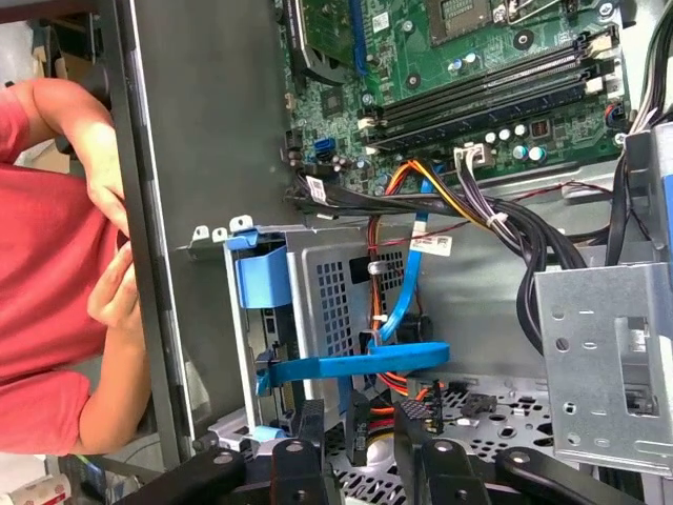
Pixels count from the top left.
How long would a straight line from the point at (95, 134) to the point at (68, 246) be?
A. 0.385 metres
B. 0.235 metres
B
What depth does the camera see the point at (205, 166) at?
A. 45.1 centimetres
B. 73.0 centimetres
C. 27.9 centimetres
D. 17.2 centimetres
C
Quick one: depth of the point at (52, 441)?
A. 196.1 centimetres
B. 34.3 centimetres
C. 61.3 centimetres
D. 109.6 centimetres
C
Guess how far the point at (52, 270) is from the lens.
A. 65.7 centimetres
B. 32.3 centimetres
A
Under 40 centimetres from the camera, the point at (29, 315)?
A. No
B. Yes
A
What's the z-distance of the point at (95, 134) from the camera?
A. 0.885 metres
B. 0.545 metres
B
